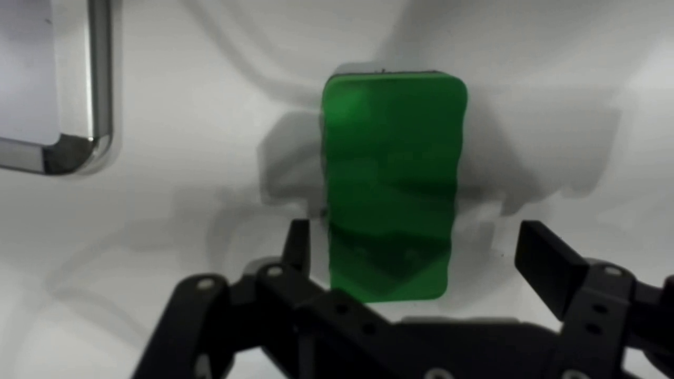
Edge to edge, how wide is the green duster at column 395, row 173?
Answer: 2.2 inches
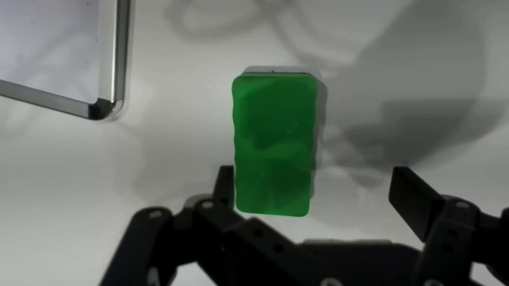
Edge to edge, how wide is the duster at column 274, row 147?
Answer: 2.1 inches
